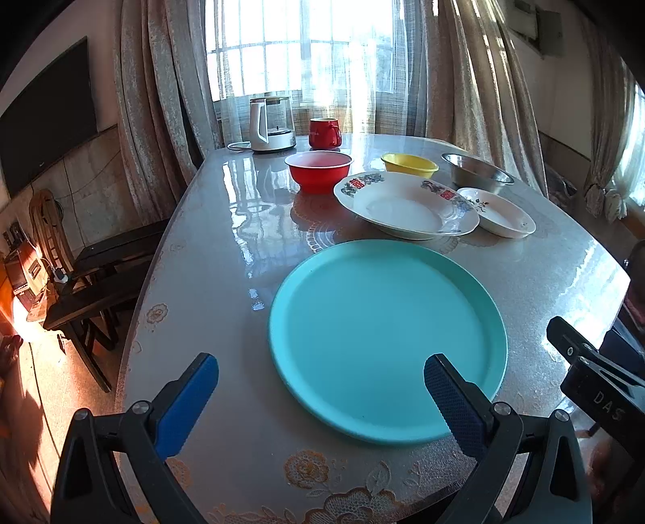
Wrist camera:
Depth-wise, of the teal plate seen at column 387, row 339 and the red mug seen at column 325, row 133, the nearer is the teal plate.
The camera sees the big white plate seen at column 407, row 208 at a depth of 341 mm.
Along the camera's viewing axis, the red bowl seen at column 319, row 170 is 337 mm out.
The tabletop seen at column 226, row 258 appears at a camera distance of 263 mm.
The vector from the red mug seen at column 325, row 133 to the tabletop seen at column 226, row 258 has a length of 498 mm.
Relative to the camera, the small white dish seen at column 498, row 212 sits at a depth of 348 mm.
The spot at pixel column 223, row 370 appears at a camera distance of 165 mm.
